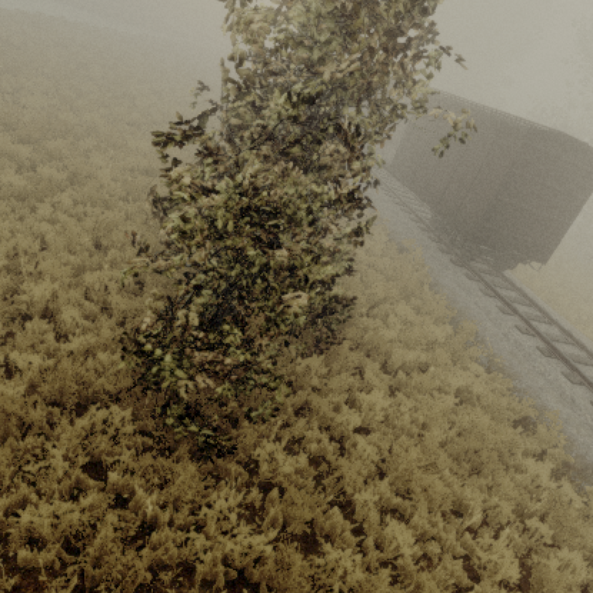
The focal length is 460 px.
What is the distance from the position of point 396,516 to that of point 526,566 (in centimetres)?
207

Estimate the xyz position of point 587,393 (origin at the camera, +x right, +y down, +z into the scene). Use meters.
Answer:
(6.94, 2.31, 10.34)

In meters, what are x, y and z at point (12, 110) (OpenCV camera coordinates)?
(-8.49, -5.57, 14.57)

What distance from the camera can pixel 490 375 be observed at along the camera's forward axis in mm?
10015

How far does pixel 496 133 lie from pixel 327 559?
45.1 ft

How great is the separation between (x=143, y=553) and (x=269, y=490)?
2.06 meters

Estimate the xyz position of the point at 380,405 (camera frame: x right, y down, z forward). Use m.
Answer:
(1.47, 1.87, 7.71)

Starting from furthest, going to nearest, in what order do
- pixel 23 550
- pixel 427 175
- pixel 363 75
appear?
1. pixel 427 175
2. pixel 363 75
3. pixel 23 550

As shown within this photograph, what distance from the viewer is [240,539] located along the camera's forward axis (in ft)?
15.7

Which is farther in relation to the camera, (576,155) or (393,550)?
(576,155)

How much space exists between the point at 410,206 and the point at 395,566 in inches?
677

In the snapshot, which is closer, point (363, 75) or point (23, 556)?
point (23, 556)

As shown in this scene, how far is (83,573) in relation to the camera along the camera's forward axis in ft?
15.0

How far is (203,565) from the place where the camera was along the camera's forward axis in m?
4.69

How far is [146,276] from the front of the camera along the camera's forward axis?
934 centimetres

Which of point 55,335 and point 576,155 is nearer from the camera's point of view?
point 55,335

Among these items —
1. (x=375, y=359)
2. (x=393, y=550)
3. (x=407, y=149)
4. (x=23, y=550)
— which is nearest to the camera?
(x=23, y=550)

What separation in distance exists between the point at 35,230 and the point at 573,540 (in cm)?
1086

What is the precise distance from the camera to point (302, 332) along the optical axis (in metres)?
9.04

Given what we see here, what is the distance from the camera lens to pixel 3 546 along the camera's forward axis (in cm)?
459

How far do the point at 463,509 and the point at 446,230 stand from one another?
1211 cm

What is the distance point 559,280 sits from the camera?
66.5ft

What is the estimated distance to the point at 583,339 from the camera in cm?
1413
